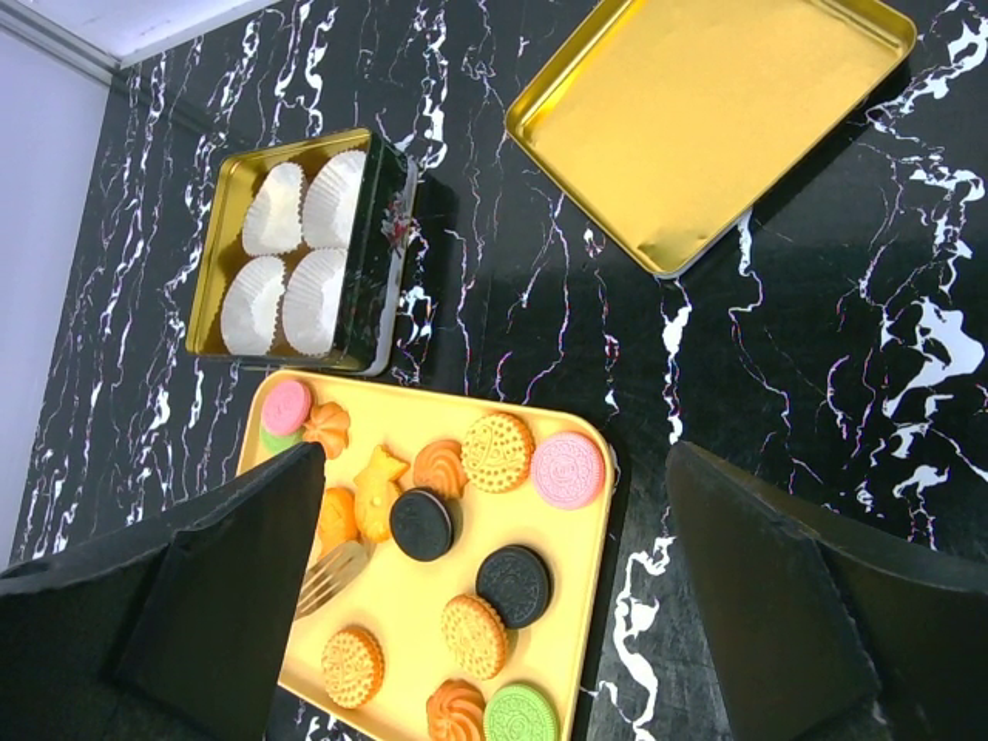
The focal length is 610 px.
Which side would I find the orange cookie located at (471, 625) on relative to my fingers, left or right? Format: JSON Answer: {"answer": "left"}
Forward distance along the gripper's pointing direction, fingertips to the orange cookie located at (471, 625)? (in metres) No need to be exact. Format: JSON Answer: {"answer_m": 0.03}
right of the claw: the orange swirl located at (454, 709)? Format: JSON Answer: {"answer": false}
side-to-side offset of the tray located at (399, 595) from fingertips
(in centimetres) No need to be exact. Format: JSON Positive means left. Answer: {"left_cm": 6}
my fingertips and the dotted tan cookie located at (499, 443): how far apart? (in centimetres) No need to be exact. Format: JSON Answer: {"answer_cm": 22}
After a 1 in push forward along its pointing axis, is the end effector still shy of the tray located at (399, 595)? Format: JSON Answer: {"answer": true}
